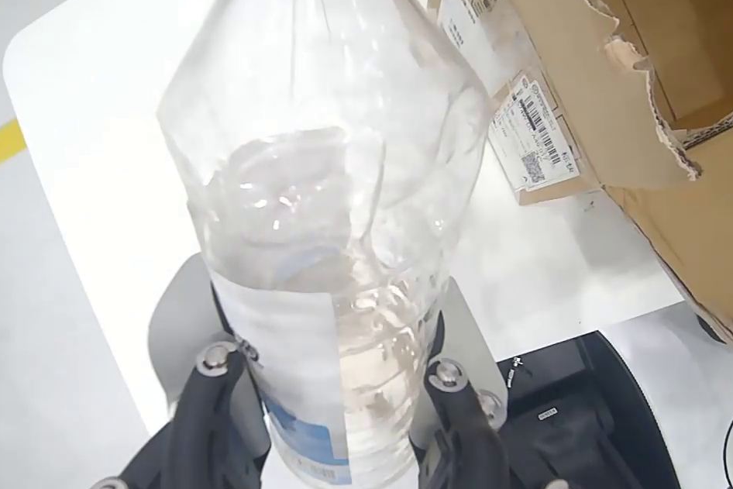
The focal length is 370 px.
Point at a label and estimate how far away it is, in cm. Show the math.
Position in the image: (525, 128)
Endpoints: (507, 97), (550, 184)
Size in pixels = √((550 - 507)² + (184 - 97)²) = 97 px
Physical size ≈ 8.3 cm
Depth = focal length × physical size / size in pixels = 370 × 8.3 / 97 = 31.7 cm
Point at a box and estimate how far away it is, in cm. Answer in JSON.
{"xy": [652, 29], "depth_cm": 35.6}
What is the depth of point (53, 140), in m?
0.451
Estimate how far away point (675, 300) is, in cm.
39.1
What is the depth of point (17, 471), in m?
1.278
